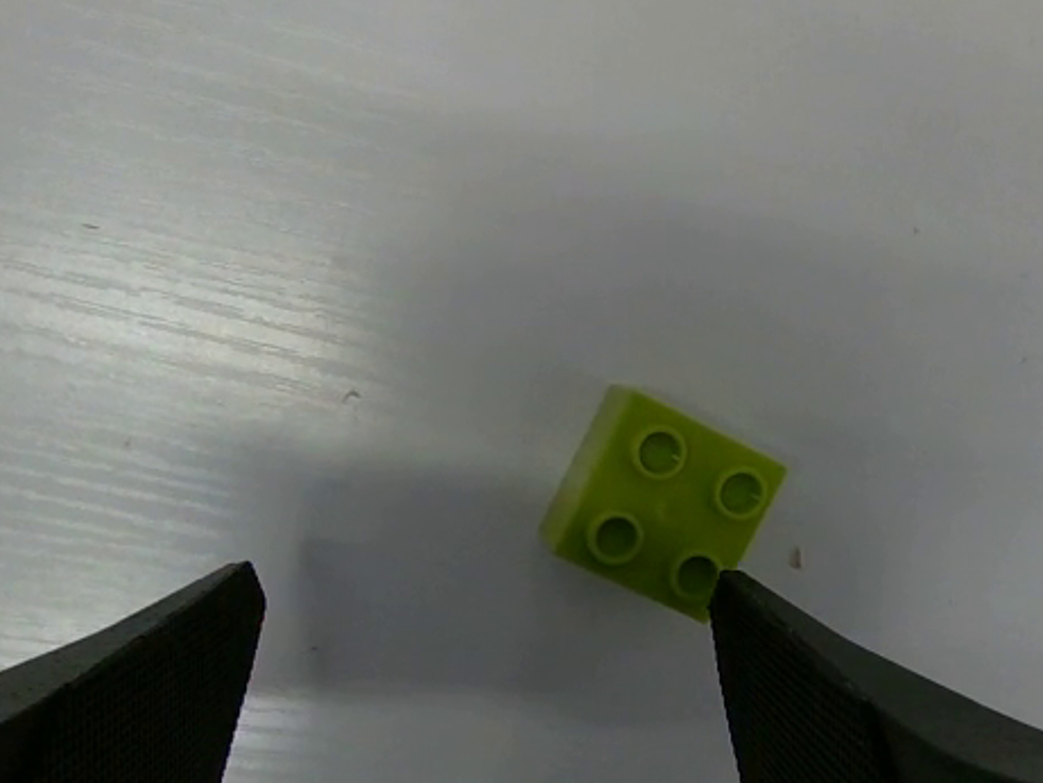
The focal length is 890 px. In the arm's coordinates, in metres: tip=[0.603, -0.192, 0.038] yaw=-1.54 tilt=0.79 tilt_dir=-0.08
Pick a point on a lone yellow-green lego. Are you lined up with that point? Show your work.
Lone yellow-green lego: at (666, 501)
Spot straight below the gripper: (475, 558)
Error right in the picture ≈ 0.031 m
Error up in the picture ≈ 0.014 m
Picture right, in the arm's axes = (cos(yaw), sin(yaw)) = (cos(-1.54), sin(-1.54)) = (0.031, -1.000)
Picture up, in the arm's axes = (-sin(yaw), cos(yaw)) = (1.000, 0.031)
Move = error right × picture right + error up × picture up = 0.031 × (0.031, -1.000) + 0.014 × (1.000, 0.031) = (0.015, -0.031) m
New position = tip + move = (0.603, -0.192) + (0.015, -0.031) = (0.618, -0.223) m
Length of the move = √(0.015² + (-0.031)²) = 0.034 m
Lined up (within 0.02 m)? 0.034 ≥ 0.02, so no
